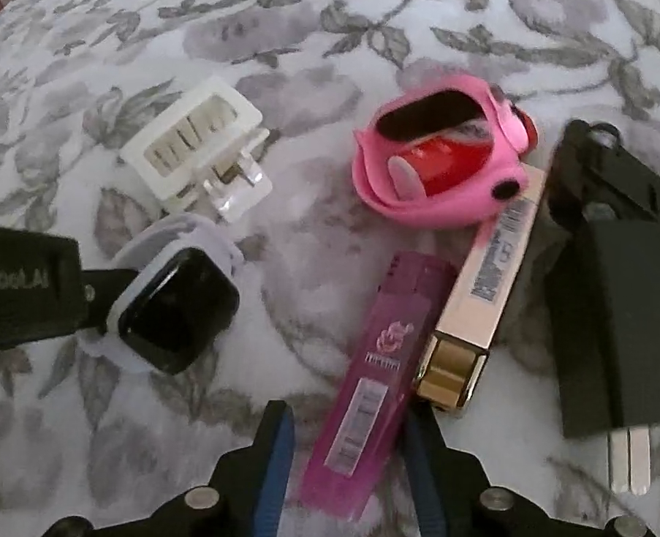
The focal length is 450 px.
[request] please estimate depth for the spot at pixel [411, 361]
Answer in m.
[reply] I'd estimate 0.121 metres.
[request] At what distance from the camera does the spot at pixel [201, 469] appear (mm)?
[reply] Roughly 127 millimetres.
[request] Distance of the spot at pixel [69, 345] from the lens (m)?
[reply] I'd estimate 0.158 metres.
